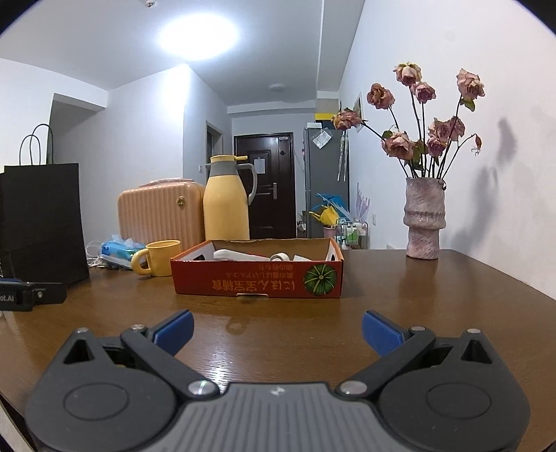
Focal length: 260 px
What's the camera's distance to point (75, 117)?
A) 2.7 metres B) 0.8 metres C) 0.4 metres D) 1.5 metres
A

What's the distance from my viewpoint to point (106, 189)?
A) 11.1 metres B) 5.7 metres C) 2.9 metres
C

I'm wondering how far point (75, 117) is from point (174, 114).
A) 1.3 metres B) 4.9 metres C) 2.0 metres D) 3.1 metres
C

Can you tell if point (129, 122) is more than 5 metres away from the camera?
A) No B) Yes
A

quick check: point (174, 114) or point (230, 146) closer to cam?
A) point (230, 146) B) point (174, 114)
B

